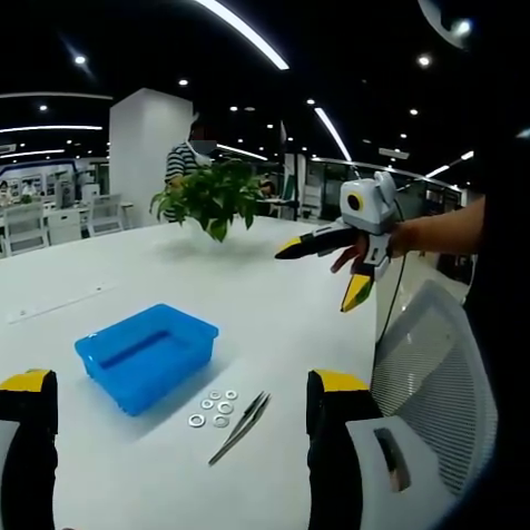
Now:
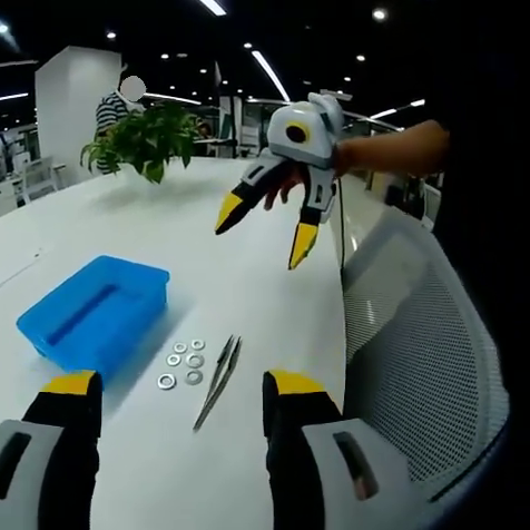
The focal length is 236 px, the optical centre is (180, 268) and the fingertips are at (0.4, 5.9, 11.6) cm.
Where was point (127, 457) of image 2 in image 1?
[142, 479]
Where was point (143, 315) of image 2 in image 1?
[188, 362]
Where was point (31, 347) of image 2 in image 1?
[82, 368]
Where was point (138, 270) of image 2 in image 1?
[191, 322]
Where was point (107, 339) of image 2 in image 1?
[153, 376]
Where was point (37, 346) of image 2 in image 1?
[88, 368]
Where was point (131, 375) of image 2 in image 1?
[166, 410]
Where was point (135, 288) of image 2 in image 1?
[185, 338]
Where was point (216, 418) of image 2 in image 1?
[233, 458]
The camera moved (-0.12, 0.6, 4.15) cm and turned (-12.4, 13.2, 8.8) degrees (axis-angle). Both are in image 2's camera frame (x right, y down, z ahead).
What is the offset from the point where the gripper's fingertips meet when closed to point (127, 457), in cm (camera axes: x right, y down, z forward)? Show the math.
Match in image 1: (142, 479)
Lens distortion: too large to triangulate
Estimated depth ≈ 15.1 cm
Right of the camera ≈ -4.6 cm
Down from the camera ≈ 16.3 cm
From the fingertips = (right, down, depth) − fingertips = (-4.6, 16.3, 15.1) − (0.4, 5.9, 11.6) = (-5.0, 10.4, 3.5) cm
Between the fingers? no
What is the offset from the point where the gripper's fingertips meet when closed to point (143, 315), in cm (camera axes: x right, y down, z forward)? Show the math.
Match in image 1: (188, 362)
Lens distortion: small
Without the rotation = (188, 362) rotated by (12.4, -13.2, -8.8) degrees = (144, 309)
Disparity in y = 309 − 315 = -6 px, too small to triangulate
Estimated depth ≈ 26.1 cm
Right of the camera ≈ -4.3 cm
Down from the camera ≈ 5.4 cm
From the fingertips = (right, down, depth) − fingertips = (-4.3, 5.4, 26.1) − (0.4, 5.9, 11.6) = (-4.7, -0.5, 14.5) cm
Between the fingers? no
